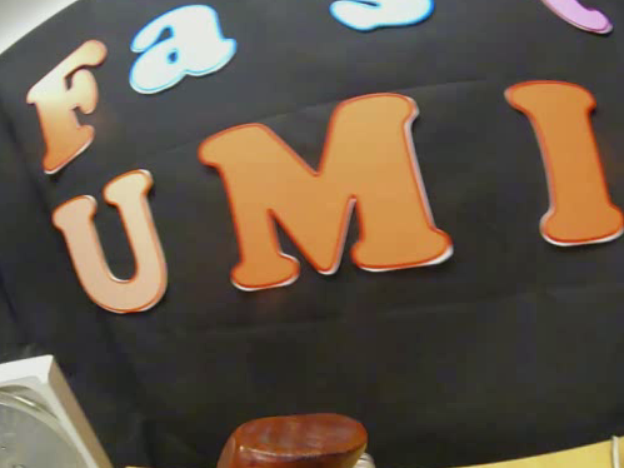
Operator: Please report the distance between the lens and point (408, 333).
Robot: 24.6in
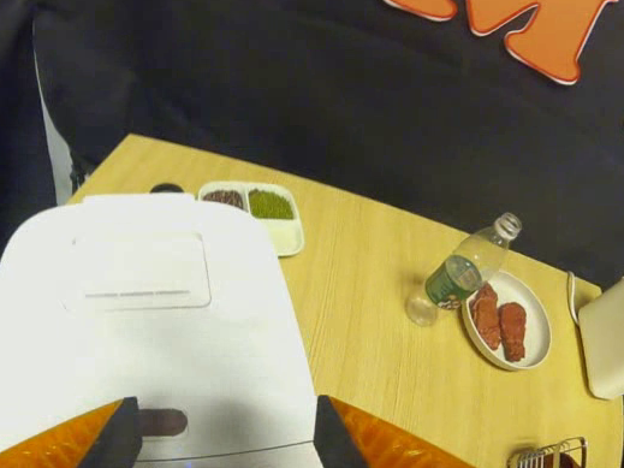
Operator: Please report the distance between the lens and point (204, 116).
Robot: 28.3in
